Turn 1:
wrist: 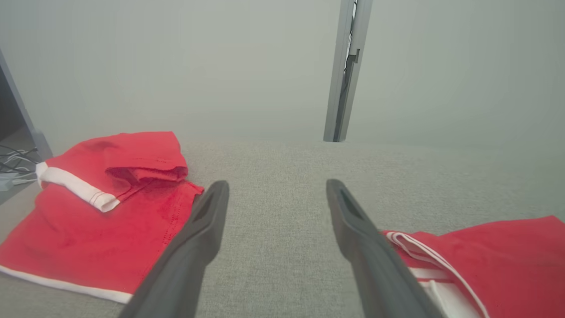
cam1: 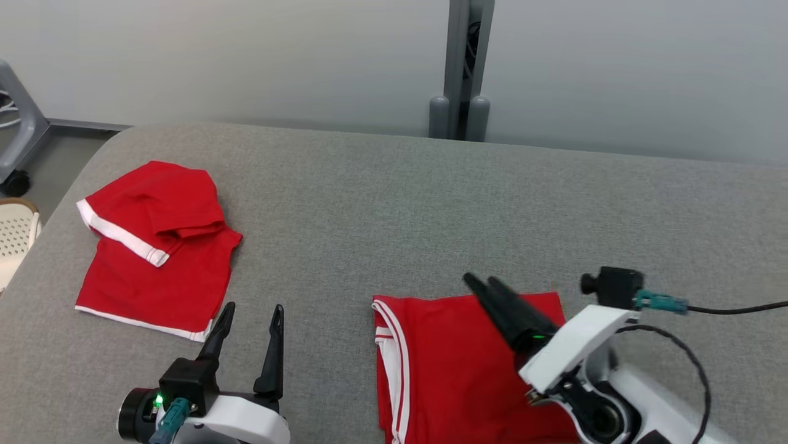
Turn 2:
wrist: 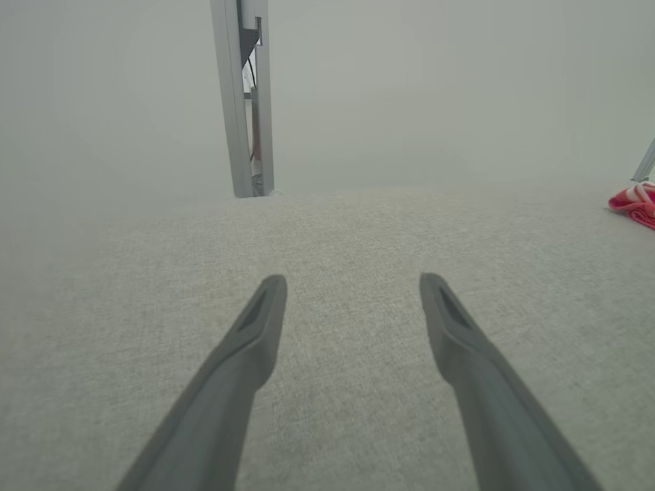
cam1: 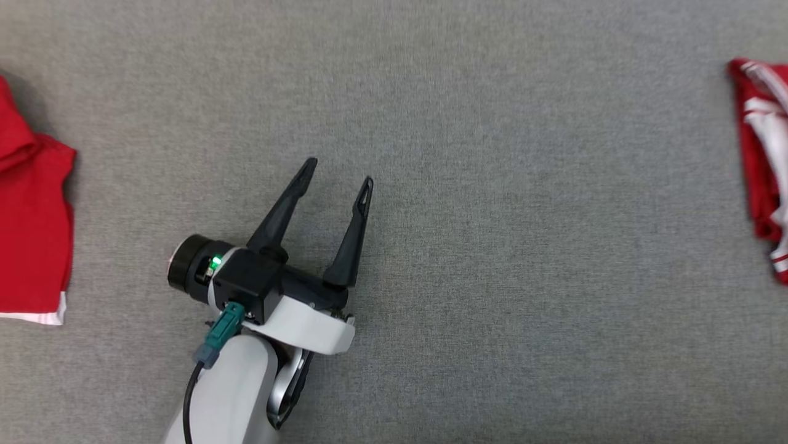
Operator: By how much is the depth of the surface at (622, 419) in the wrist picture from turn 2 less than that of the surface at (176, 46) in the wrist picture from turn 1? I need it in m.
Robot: 0.524 m
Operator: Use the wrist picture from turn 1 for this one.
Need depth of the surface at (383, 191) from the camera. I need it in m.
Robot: roughly 0.320 m
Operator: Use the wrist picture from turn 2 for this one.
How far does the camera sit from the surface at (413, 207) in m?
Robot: roughly 0.304 m
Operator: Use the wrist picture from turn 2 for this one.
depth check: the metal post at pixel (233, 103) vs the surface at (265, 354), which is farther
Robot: the metal post at pixel (233, 103)
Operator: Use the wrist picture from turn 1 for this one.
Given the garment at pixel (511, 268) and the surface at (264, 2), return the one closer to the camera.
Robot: the garment at pixel (511, 268)
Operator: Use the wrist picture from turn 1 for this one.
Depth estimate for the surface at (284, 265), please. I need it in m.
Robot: roughly 0.220 m
